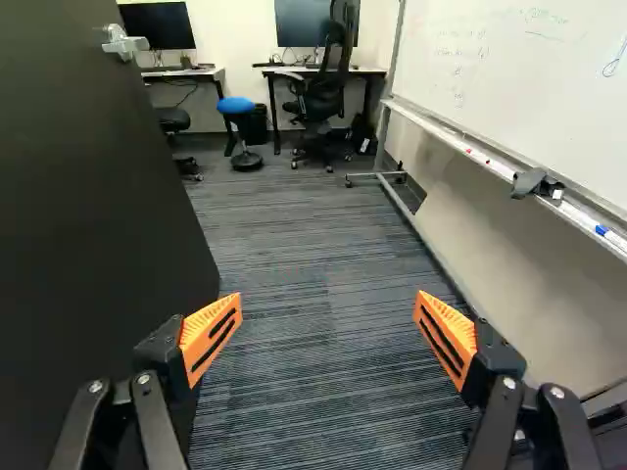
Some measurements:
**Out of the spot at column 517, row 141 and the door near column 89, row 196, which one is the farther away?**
The spot at column 517, row 141.

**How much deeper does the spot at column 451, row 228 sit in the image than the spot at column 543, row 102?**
Roughly 64.6 cm.

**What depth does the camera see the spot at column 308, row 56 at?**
Roughly 246.8 cm.

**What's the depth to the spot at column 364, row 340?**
Roughly 103.6 cm.

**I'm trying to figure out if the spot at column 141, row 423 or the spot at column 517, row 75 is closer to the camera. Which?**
The spot at column 141, row 423.

